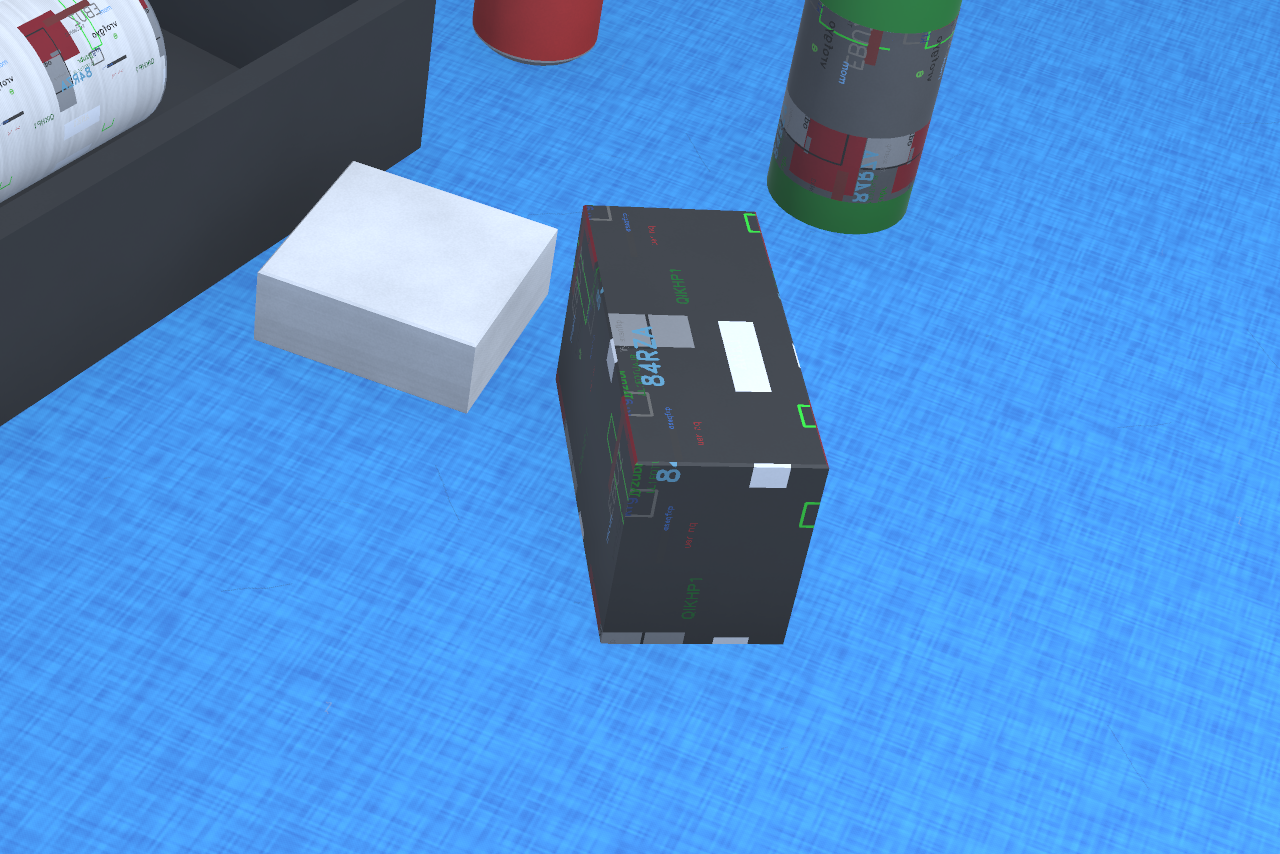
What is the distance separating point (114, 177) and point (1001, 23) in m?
0.463

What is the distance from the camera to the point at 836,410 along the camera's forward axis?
871mm

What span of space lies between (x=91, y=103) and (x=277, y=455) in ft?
0.515

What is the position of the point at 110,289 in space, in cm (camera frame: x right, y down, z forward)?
(-17.7, -4.6, 81.8)

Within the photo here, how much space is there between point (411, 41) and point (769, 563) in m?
0.276

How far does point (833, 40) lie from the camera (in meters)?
0.906

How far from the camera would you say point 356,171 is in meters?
0.885

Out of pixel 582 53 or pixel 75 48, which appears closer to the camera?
pixel 75 48

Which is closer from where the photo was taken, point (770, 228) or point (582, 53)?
point (770, 228)

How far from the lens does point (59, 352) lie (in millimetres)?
810

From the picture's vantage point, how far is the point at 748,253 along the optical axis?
80.3 cm

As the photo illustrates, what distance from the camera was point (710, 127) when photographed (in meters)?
0.998

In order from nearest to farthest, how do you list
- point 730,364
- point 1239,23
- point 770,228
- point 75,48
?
point 730,364 < point 75,48 < point 770,228 < point 1239,23

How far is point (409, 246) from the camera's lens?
85.5cm

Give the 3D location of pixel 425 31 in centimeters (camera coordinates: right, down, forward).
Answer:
(-8.1, -14.9, 91.8)

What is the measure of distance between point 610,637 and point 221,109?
0.226m

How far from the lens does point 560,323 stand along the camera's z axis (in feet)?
2.904

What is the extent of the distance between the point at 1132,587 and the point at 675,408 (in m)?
0.186

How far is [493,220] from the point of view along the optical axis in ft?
2.869

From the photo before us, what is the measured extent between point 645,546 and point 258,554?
12.7 cm

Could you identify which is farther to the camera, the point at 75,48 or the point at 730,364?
the point at 75,48

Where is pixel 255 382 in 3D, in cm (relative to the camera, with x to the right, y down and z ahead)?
(-13.2, -1.5, 83.6)

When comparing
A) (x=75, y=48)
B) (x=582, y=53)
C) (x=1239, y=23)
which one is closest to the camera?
(x=75, y=48)
